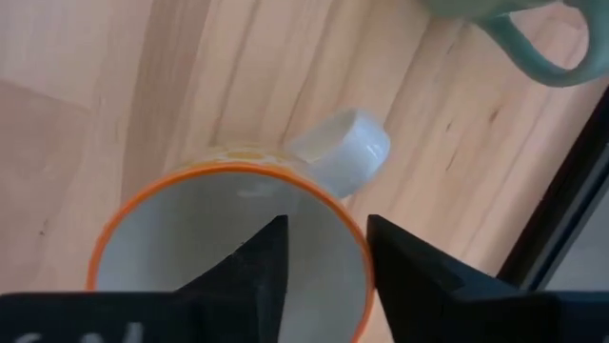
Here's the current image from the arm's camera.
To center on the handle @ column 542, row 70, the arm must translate right.
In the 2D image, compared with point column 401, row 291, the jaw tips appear higher.
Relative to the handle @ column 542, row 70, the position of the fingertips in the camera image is lower.
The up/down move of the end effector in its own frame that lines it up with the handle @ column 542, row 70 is 2.0 inches up.
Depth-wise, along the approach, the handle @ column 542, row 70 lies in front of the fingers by 1.6 inches.
